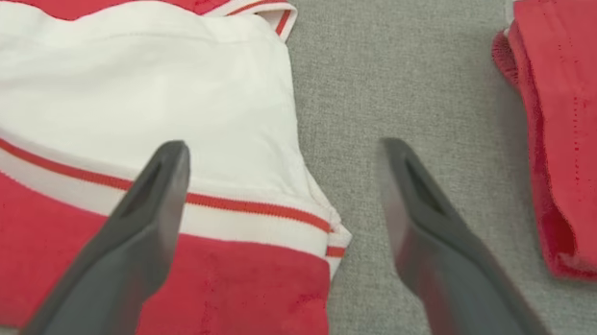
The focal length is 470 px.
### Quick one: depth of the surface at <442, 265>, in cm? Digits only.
8.1

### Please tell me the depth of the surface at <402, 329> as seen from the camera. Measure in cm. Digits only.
16.4

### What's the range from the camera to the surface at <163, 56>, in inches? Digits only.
7.7

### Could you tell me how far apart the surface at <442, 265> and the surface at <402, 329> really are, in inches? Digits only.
3.6

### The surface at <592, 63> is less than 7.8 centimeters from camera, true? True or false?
false

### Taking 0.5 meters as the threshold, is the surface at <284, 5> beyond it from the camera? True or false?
false

